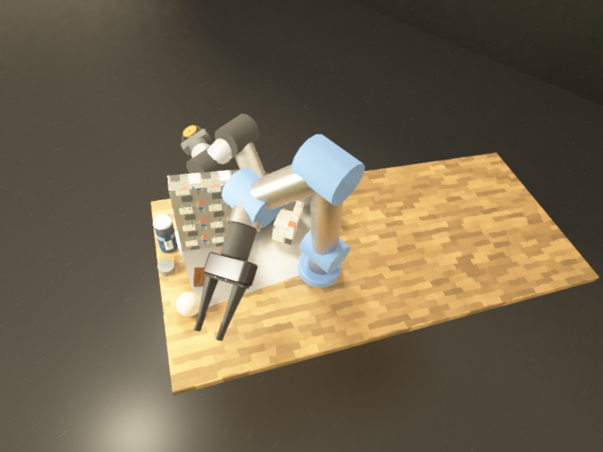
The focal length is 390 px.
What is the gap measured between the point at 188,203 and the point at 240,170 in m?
0.221

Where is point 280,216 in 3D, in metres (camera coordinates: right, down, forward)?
(-0.068, -0.030, 1.240)

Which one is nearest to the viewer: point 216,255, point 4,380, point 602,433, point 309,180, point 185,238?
point 309,180

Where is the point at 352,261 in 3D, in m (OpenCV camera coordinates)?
(0.165, 0.113, 1.275)

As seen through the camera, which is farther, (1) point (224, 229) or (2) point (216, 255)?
(1) point (224, 229)

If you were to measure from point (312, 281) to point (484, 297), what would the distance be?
1.830 ft

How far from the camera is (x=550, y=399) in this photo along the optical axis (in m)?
1.880

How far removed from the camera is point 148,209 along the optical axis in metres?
2.254

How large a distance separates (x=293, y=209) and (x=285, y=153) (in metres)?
1.479

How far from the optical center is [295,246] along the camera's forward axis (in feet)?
4.200

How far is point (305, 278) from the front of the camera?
46.56 inches

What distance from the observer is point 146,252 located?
2.086m

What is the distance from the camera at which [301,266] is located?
3.929ft

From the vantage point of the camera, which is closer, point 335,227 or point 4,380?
point 335,227

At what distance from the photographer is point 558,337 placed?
2.088 m

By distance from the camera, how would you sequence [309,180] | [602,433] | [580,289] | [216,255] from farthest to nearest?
[580,289] > [602,433] > [216,255] > [309,180]

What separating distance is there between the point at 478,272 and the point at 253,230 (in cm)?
82.0

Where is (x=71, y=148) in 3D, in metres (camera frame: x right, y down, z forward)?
(-1.436, -0.488, 2.464)

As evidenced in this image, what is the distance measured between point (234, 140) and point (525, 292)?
41.06 inches

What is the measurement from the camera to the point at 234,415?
5.479 ft

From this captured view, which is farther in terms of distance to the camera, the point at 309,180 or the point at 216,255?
the point at 216,255

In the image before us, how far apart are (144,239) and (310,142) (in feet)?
5.360

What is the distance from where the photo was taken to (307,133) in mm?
2825
